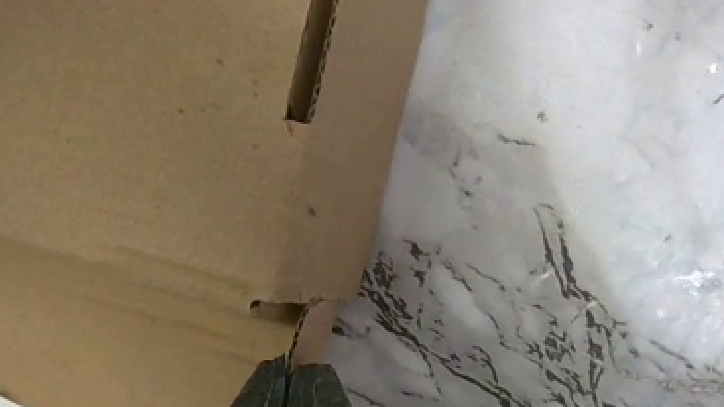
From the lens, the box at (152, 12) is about 13.1 cm away.
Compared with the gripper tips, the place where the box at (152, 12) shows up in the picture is higher.
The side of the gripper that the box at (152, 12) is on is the left.
